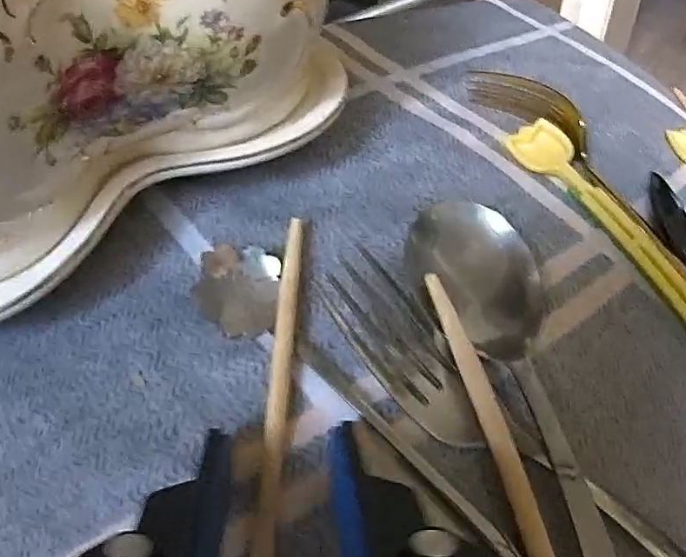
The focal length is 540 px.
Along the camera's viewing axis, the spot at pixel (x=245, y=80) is 14.2 centimeters out.
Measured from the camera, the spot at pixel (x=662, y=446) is 12.8 centimeters away.
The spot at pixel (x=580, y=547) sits 11.1 centimeters from the camera.
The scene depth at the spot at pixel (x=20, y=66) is 9.3 centimeters.
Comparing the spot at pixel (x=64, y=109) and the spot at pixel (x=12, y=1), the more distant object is the spot at pixel (x=64, y=109).
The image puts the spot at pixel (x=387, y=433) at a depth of 13.0 centimeters.
